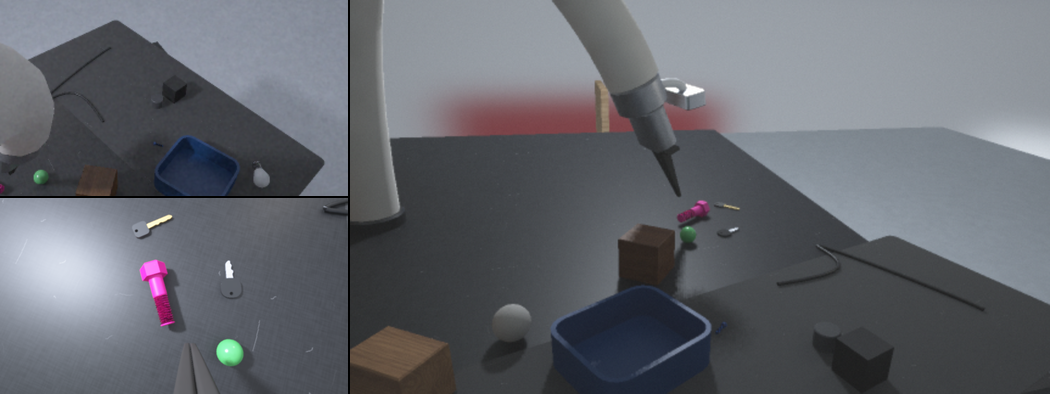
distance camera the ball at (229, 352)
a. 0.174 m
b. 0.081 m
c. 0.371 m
a.
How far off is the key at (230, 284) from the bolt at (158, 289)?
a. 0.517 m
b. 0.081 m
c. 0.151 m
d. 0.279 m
b.
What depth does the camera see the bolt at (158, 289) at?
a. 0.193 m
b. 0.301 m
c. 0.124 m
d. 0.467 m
a.
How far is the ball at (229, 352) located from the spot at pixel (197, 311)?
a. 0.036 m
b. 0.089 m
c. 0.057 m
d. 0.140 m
c.
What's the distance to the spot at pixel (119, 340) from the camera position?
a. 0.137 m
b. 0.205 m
b.
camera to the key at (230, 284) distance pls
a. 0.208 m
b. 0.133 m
a.
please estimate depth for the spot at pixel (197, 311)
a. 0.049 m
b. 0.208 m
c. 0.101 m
b.
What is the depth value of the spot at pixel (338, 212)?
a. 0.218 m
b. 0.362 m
a.
